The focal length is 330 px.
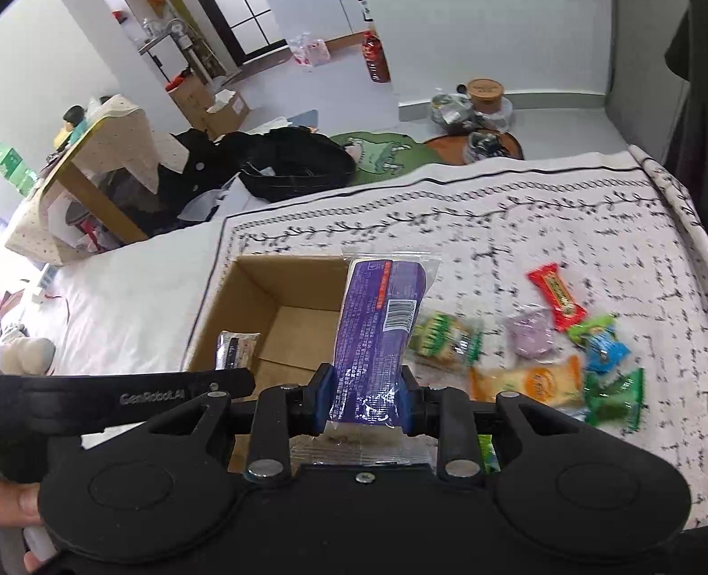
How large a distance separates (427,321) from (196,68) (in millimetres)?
3163

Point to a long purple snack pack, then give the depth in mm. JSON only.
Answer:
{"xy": [378, 336], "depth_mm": 141}

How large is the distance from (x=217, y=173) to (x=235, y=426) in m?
1.465

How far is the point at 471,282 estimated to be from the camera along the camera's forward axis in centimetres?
33.6

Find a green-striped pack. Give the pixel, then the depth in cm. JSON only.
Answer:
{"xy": [441, 339], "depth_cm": 30.2}

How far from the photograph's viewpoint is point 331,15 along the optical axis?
5.804 feet

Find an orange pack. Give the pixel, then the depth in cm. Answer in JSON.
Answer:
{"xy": [530, 384], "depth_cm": 24.4}

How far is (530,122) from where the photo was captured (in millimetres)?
1074

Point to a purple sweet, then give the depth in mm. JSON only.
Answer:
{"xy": [530, 336], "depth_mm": 270}

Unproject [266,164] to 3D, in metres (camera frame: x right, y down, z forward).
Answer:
(-0.292, -0.403, 1.025)

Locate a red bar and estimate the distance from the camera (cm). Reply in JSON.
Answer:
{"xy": [555, 296], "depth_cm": 28.0}

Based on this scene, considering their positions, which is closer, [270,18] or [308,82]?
[308,82]

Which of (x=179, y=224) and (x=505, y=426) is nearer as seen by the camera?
(x=505, y=426)

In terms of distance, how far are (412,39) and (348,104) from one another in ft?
1.884

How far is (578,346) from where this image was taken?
26.3cm

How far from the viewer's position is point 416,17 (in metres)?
0.888

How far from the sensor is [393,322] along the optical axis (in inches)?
5.60

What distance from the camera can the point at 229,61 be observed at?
248.7 cm

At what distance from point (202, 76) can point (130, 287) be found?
2.800 m

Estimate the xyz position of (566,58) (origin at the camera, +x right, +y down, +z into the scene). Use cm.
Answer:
(82.0, -90.7, 87.3)

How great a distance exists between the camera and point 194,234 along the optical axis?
0.553 m

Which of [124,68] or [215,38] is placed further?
[215,38]
